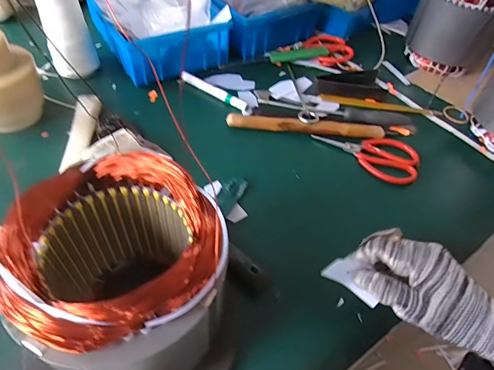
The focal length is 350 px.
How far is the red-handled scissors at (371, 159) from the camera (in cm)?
54.5
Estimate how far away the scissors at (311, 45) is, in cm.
72.4
